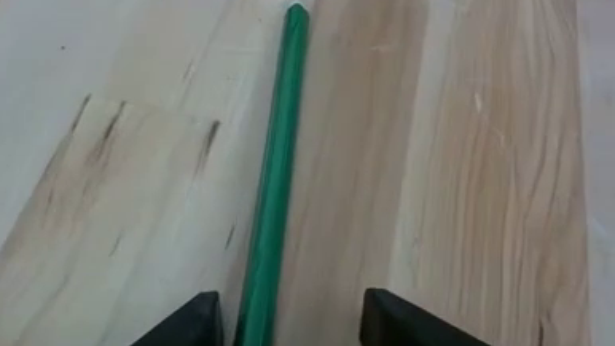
What's the range from the camera to the green pencil? Round it.
Answer:
11 cm.
